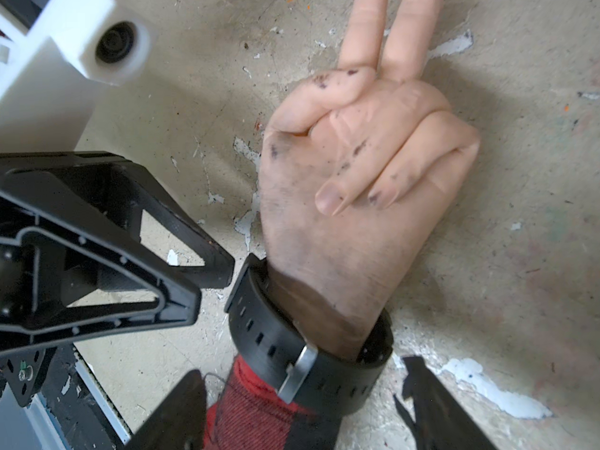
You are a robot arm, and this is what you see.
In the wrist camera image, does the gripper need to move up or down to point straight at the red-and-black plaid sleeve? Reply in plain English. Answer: In the gripper's camera frame, the direction toward the red-and-black plaid sleeve is down.
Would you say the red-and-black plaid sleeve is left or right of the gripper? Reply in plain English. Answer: In the photo, the red-and-black plaid sleeve is found to the left of the gripper.
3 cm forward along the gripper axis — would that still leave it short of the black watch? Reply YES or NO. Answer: NO
